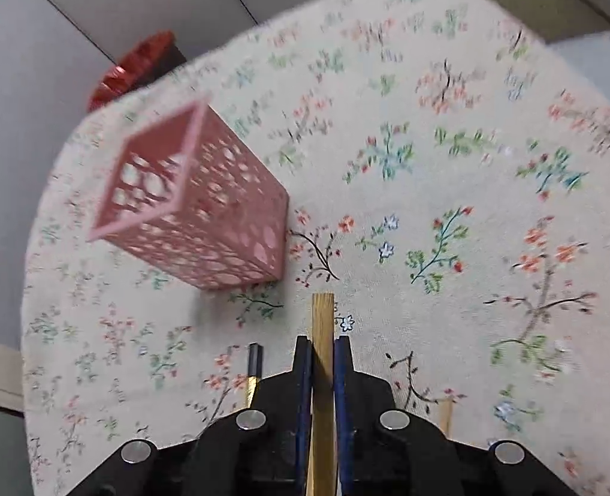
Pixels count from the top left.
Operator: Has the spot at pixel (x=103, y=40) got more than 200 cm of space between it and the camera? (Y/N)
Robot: N
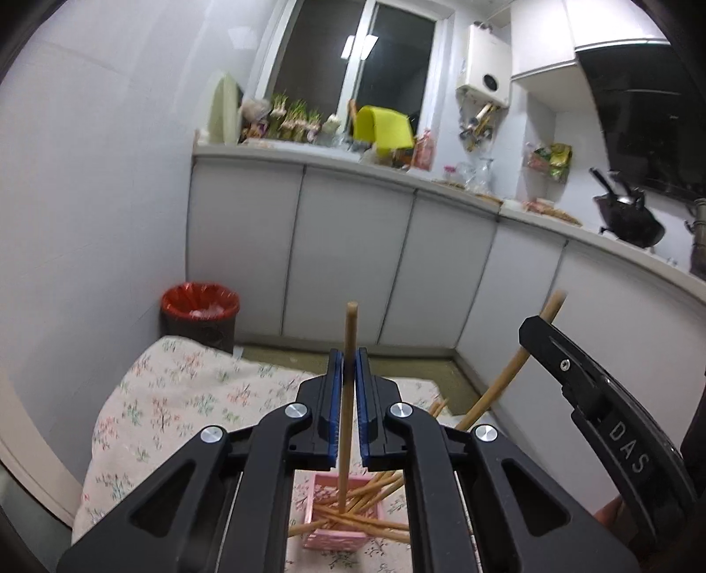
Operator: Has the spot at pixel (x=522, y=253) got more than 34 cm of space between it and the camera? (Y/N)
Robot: Y
